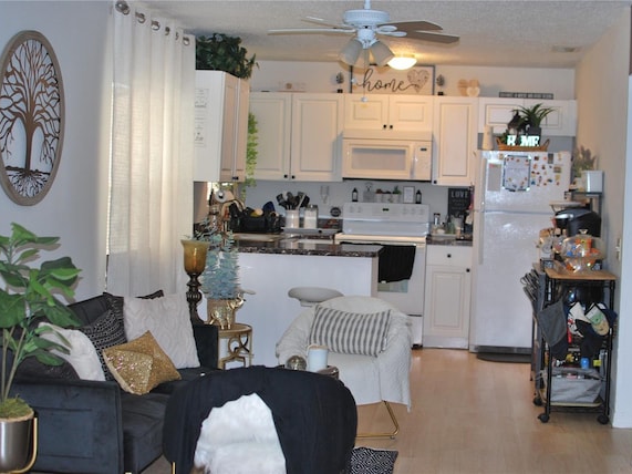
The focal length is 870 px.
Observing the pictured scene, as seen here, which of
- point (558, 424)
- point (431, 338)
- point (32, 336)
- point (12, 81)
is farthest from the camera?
point (431, 338)

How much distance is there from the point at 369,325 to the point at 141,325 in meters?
1.31

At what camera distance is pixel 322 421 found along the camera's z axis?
3135 millimetres

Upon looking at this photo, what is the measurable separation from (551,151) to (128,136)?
13.8 feet

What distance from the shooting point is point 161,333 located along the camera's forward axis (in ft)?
15.0

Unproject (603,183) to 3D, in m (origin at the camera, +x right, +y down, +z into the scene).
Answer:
(1.96, -0.36, 5.90)

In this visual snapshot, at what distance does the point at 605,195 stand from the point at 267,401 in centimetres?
355

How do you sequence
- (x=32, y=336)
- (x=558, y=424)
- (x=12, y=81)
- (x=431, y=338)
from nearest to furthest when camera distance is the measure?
(x=32, y=336) < (x=12, y=81) < (x=558, y=424) < (x=431, y=338)

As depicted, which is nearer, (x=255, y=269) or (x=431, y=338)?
(x=255, y=269)

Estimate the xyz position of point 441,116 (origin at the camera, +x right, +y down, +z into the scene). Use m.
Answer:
(1.13, -1.09, 7.85)

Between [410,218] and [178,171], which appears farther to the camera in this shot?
[410,218]

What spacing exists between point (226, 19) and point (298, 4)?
30.4 inches

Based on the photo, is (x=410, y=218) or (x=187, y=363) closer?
(x=187, y=363)

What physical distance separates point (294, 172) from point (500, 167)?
1938mm

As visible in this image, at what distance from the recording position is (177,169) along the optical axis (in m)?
6.25

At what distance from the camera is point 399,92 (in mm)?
8091

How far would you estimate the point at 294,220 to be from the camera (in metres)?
8.27

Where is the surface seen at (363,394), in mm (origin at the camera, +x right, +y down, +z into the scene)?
(258, 856, 4710)

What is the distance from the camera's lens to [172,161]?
6.15m

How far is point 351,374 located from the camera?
4.70m

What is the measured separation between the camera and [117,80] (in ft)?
18.0

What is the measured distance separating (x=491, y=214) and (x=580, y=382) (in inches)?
81.5

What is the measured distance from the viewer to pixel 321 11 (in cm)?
579
